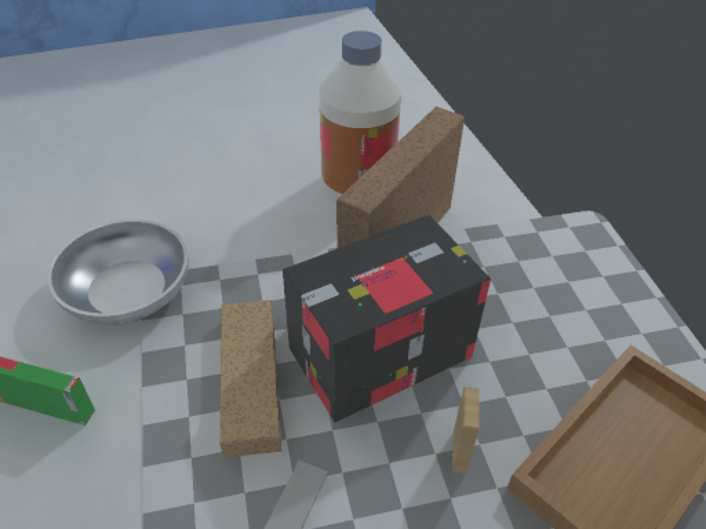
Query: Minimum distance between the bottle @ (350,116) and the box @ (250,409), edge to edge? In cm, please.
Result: 13
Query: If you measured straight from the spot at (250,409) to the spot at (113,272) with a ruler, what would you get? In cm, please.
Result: 18
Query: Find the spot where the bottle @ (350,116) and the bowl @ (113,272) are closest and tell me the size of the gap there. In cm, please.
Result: 14
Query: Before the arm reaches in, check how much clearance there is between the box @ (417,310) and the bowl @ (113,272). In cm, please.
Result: 9
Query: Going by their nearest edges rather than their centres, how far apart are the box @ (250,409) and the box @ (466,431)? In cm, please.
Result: 10
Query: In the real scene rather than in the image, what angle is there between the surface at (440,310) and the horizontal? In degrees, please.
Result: 90
